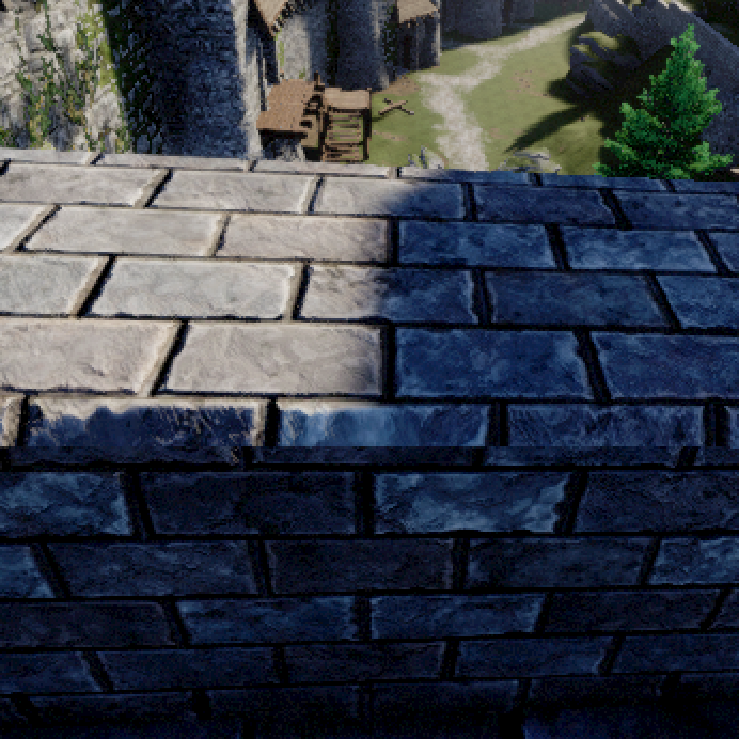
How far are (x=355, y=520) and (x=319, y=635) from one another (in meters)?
0.40

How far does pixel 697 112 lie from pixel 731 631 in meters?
26.1

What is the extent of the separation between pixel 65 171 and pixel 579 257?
49.5 inches

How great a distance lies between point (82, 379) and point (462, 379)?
619 mm

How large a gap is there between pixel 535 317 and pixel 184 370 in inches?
25.3

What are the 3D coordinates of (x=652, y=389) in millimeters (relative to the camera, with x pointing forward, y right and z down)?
(1145, 500, 35)

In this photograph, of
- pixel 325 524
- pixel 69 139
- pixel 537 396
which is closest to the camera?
pixel 537 396

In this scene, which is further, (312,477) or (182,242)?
(182,242)

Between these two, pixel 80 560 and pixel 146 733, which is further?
pixel 146 733

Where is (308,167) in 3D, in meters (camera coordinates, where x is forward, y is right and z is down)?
(1.80, -0.15, -0.53)

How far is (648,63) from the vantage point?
44432 millimetres

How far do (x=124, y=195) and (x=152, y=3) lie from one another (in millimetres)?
26719

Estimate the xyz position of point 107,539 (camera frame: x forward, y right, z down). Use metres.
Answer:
(1.32, -0.44, 0.29)

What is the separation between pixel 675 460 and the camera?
1.13m

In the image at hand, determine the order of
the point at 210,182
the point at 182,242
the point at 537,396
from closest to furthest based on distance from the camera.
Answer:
the point at 537,396, the point at 182,242, the point at 210,182

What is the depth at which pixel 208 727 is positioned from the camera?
1.78m

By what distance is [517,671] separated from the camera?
5.36 feet

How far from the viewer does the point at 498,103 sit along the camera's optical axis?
48713 millimetres

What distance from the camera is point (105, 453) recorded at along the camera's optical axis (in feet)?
3.84

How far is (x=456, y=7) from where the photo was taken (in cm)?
6226

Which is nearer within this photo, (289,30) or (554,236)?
(554,236)

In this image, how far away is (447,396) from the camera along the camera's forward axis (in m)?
1.15

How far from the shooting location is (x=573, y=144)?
42177 mm
